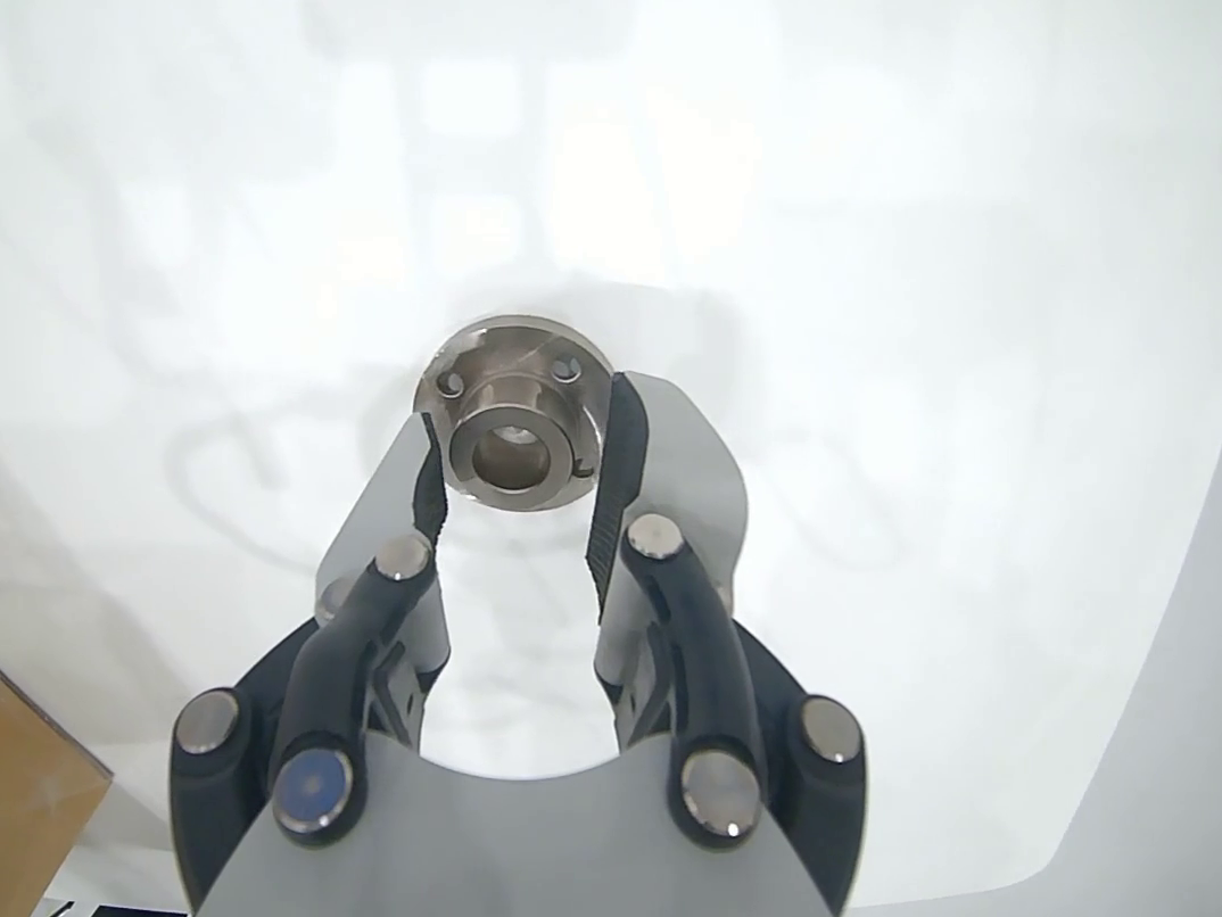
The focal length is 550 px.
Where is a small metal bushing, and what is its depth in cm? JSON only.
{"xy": [517, 393], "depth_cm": 12.0}
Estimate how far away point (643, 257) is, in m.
0.124
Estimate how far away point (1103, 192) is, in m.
0.106
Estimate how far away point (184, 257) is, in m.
0.133
